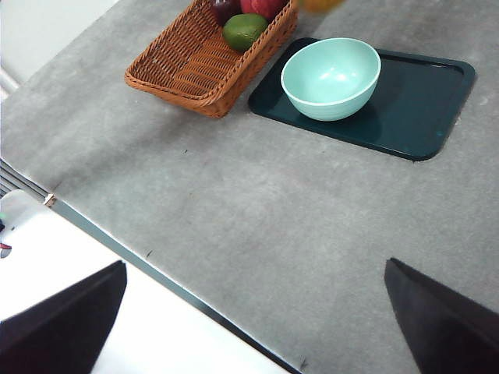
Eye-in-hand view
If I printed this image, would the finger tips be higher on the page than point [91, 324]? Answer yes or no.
yes

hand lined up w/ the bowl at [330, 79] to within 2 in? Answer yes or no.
no

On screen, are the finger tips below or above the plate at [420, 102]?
below

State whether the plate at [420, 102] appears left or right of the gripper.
right

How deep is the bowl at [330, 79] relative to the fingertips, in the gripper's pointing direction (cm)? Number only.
39.9

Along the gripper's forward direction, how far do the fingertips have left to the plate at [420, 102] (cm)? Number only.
34.1

